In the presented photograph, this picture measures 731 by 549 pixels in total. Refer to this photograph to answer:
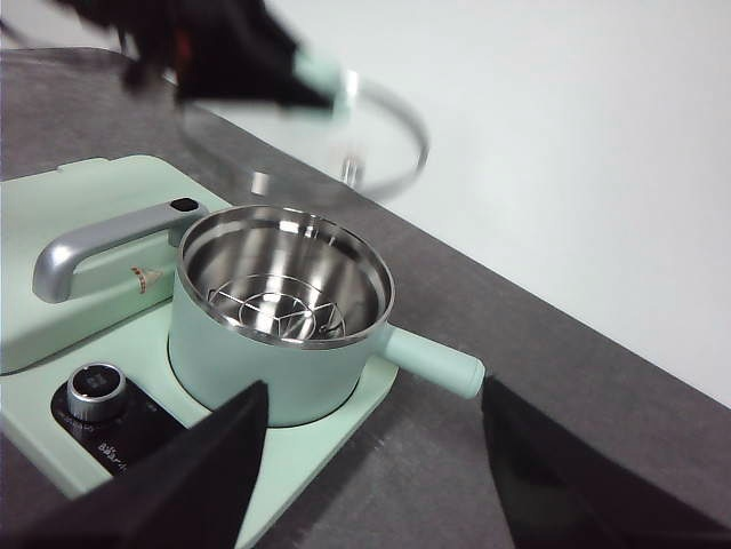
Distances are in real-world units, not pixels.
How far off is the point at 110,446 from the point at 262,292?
0.158m

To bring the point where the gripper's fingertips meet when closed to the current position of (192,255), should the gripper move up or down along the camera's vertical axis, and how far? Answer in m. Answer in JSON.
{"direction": "up", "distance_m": 0.042}

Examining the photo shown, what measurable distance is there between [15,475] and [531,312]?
0.580 metres

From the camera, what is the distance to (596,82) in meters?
0.606

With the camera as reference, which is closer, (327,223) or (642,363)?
(327,223)

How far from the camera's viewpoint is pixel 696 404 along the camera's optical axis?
64.8cm

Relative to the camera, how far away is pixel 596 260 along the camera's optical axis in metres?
0.679

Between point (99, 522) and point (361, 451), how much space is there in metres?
0.391

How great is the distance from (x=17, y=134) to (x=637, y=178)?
77.0cm

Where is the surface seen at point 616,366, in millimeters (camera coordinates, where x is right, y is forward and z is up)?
(307, 659, -119)

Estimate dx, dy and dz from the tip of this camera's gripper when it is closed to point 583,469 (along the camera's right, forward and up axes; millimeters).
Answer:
(32, -42, -1)

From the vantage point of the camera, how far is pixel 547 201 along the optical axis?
0.683 metres

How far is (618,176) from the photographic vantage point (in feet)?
2.068

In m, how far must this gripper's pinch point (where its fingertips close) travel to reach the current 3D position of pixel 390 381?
0.322

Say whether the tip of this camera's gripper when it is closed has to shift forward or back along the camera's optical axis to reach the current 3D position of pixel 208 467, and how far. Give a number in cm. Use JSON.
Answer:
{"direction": "back", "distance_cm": 3.6}

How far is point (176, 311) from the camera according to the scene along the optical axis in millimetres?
354

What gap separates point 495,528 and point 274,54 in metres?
0.387

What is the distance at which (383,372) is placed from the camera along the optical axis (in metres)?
0.443

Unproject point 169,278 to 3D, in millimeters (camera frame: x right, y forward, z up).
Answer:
(-165, 415, -5)

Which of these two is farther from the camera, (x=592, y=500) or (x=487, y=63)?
(x=487, y=63)

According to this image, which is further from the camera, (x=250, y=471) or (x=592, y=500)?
(x=250, y=471)

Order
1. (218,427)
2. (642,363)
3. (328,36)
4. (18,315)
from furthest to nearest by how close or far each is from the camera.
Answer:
(328,36) > (642,363) > (18,315) > (218,427)

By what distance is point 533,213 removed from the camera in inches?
27.47

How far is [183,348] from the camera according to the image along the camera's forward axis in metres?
0.355

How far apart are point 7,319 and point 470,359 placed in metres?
0.312

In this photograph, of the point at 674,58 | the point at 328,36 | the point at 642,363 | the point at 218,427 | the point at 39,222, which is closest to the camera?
the point at 218,427

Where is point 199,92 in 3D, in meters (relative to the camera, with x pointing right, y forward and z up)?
(-0.100, 0.294, 0.103)
